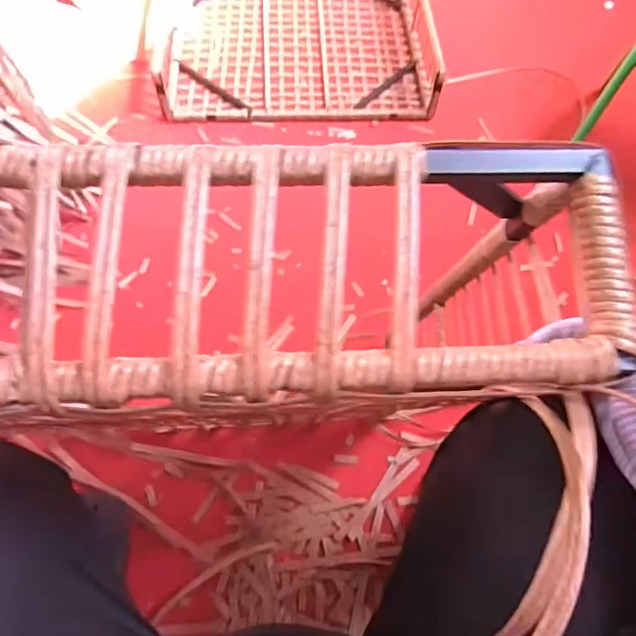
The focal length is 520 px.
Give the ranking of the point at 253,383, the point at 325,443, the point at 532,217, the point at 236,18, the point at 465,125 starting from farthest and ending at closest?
the point at 236,18 → the point at 465,125 → the point at 325,443 → the point at 532,217 → the point at 253,383

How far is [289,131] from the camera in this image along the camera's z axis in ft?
4.121

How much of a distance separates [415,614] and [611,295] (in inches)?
11.11

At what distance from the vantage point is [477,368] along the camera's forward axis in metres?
0.260

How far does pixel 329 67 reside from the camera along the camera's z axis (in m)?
1.382

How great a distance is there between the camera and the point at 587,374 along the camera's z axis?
26.2 cm

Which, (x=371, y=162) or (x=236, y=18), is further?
(x=236, y=18)

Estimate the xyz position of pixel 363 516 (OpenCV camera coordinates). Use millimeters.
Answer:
(74, 315, 817)

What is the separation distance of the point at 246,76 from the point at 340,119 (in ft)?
0.976

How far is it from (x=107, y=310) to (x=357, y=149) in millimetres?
154

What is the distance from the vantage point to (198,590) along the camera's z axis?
0.767 m

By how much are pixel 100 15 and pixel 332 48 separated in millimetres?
735

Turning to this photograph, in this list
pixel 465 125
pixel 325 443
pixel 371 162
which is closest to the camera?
pixel 371 162

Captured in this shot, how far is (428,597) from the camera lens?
1.294 ft

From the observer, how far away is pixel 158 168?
0.273 meters

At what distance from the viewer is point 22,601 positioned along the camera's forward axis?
390 millimetres

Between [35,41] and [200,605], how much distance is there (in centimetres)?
168.0

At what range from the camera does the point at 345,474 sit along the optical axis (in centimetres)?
85.8

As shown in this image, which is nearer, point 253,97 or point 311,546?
point 311,546

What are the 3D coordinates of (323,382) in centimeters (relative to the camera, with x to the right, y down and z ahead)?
(0.3, 3.2, 25.2)

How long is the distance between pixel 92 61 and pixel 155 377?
1.784m

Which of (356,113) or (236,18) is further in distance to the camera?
(236,18)

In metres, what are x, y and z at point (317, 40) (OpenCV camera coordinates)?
(0.000, -0.772, 1.440)
